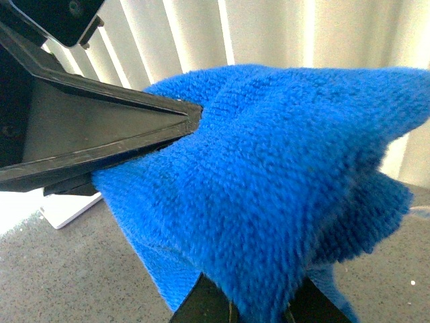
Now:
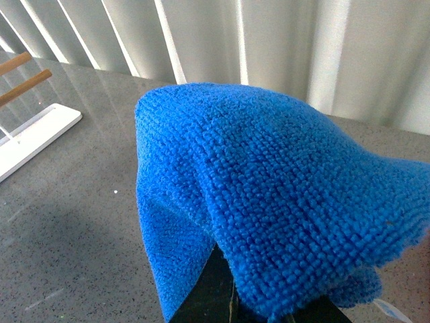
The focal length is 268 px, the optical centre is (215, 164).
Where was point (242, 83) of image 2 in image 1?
hidden
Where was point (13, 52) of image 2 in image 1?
hidden
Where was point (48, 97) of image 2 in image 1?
hidden
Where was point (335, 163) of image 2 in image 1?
moved
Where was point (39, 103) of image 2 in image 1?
hidden
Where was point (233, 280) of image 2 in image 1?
on the gripper
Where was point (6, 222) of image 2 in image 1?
[80, 254]
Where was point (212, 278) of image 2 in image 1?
on the gripper
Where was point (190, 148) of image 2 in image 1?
moved
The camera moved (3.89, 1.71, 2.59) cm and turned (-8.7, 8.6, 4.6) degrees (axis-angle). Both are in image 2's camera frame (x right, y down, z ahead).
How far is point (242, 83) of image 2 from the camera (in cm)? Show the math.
In image 1: hidden, so can't triangulate
Depth ≈ 54.5 cm
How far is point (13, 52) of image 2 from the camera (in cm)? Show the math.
In image 1: hidden, so can't triangulate
Depth ≈ 91.8 cm
